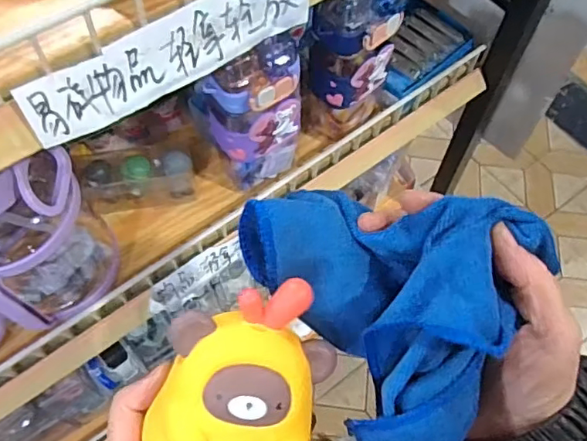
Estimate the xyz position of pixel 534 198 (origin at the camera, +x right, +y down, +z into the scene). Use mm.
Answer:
(662, -60, 1537)

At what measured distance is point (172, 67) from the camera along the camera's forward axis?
33.7cm

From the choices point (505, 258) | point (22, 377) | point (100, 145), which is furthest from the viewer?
point (100, 145)

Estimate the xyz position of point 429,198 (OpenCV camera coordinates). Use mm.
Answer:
(66, -11, 269)

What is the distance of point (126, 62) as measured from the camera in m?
0.323

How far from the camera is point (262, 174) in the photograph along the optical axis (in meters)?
0.580

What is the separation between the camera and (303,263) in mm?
292

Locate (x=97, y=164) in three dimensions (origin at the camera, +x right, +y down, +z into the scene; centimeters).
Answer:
(-19.4, -5.5, 55.0)

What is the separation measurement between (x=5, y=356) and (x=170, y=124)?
11.41 inches

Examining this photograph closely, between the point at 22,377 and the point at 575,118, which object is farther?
the point at 575,118

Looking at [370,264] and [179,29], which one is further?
[179,29]

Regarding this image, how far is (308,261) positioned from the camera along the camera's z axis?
0.290 meters

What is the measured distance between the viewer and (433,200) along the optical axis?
10.57 inches

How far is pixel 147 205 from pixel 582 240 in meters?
1.291

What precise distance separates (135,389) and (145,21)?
207 mm

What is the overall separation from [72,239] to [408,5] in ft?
1.556

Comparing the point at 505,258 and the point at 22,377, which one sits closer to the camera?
the point at 505,258

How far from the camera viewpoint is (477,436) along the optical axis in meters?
0.282

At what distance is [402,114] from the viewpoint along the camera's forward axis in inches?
25.47

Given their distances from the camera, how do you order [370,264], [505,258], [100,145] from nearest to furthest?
[505,258] < [370,264] < [100,145]

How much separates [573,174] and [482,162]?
0.250 meters

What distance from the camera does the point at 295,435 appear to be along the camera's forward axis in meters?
0.269

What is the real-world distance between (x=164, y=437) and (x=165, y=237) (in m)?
0.338
